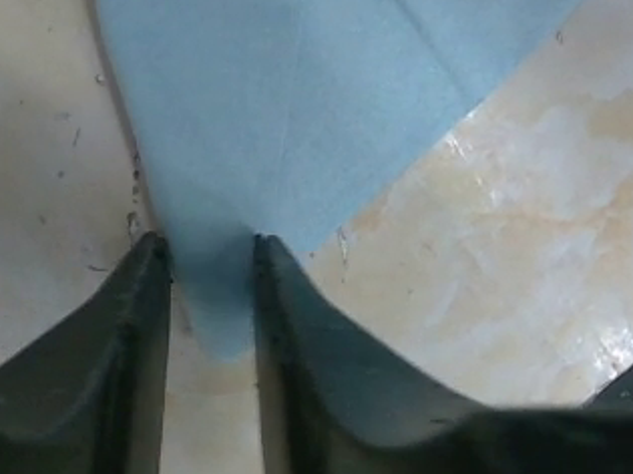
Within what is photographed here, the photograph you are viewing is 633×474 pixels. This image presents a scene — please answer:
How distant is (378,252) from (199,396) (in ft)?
0.15

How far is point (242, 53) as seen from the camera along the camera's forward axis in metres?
0.14

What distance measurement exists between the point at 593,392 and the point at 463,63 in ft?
0.26

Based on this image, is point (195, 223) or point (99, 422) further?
point (195, 223)

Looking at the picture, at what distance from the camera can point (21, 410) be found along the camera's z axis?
2.79 inches

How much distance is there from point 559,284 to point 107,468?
13.2 centimetres

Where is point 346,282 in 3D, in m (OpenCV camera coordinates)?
(0.006, 0.009, 0.164)

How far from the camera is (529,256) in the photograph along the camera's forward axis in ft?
0.57

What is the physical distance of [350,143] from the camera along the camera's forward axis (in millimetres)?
156

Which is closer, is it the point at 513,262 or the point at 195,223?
the point at 195,223

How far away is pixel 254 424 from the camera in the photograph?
16.5cm

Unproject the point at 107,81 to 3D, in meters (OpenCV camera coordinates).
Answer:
(-0.039, -0.029, 0.141)

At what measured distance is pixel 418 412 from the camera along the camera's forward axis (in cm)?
7.4

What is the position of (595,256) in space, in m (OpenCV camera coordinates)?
(0.059, 0.004, 0.177)

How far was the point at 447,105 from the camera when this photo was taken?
160 millimetres

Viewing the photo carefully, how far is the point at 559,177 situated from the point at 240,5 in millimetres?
76

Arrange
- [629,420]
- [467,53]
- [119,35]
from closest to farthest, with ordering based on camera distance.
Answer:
1. [629,420]
2. [119,35]
3. [467,53]

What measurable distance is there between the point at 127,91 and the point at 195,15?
0.063 feet

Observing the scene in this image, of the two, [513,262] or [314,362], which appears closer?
[314,362]

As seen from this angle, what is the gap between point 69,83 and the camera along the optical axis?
0.14 m

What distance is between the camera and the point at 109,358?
0.291 feet

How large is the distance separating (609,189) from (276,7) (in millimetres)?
82

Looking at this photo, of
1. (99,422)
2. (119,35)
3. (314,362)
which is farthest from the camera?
(119,35)
